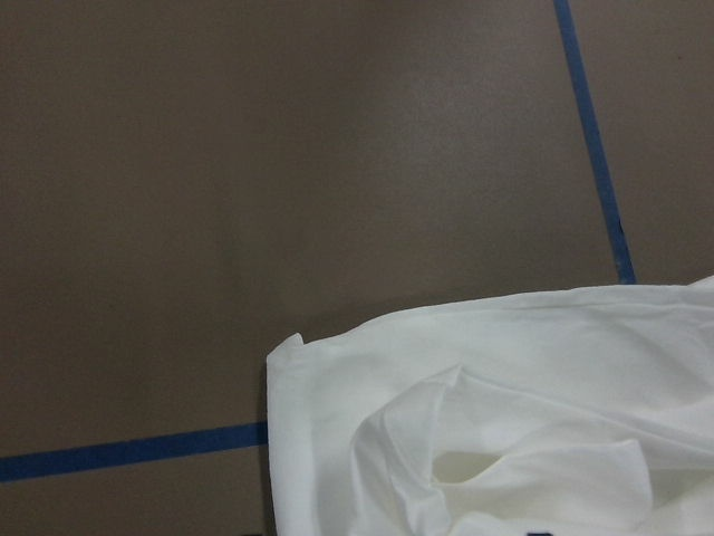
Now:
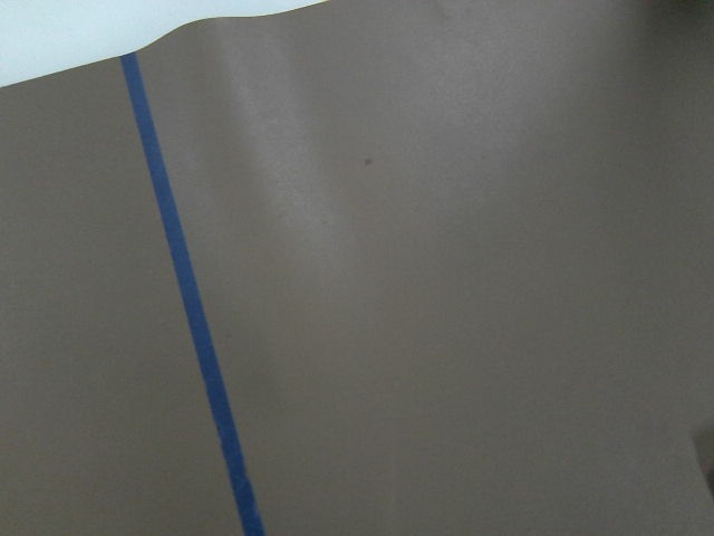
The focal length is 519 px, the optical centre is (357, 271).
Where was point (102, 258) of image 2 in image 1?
out of view
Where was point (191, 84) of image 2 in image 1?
out of view
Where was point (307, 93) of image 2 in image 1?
out of view
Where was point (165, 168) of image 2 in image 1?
out of view
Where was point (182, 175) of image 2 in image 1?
out of view
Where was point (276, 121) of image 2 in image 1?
out of view
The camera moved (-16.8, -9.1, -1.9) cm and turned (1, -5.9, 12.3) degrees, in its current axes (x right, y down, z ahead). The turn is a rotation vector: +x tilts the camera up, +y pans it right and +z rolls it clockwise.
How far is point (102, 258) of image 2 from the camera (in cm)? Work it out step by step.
In image 1: out of view, so can't triangulate
Depth ≈ 30.1 cm
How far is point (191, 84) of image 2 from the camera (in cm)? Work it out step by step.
In image 1: out of view, so can't triangulate
Depth ≈ 32.7 cm
